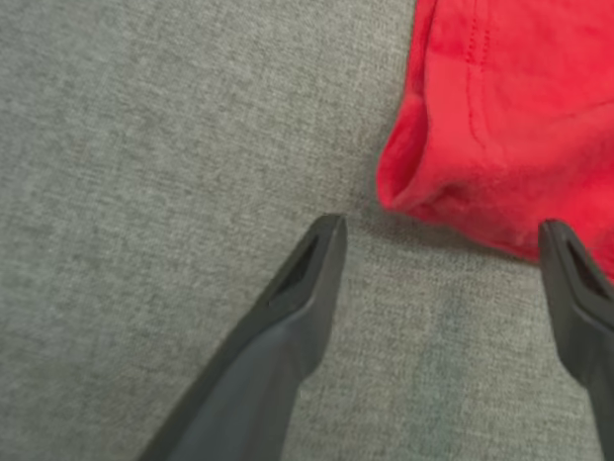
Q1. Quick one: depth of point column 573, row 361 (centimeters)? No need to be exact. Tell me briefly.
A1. Approximately 8 cm.

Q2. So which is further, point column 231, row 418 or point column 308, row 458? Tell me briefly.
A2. Farther: point column 308, row 458

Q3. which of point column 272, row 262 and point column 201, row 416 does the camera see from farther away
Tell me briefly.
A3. That would be point column 272, row 262.

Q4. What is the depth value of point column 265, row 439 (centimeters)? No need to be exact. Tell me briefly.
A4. 7 cm from the camera.

